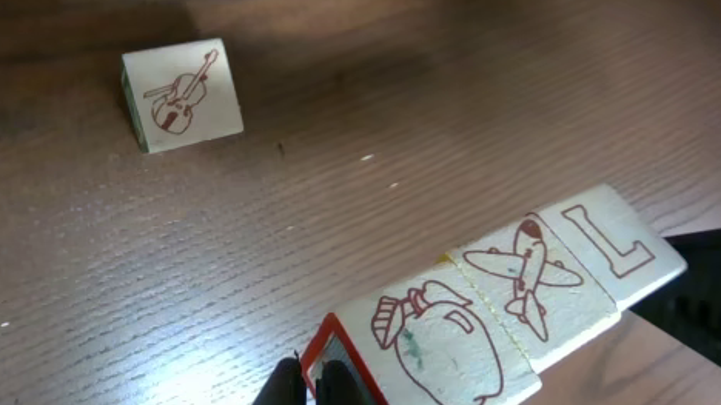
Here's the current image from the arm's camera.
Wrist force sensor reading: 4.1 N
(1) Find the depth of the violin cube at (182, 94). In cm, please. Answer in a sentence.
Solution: Measured from the camera, the violin cube at (182, 94) is 14.7 centimetres away.
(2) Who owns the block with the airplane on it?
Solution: I can't tell from the photo who owns that block.
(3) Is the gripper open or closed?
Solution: The gripper is open, with its black fingers far apart around the row of blocks.
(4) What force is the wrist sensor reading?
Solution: The wrist force sensor reads 4.1 N.
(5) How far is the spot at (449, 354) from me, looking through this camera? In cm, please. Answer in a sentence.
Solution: The spot at (449, 354) sits 9.2 centimetres from the camera.
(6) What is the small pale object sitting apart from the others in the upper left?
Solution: A block with a violin drawing
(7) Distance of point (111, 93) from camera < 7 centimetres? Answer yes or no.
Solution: no
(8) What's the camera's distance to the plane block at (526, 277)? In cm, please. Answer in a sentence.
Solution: Measured from the camera, the plane block at (526, 277) is 11.0 centimetres away.
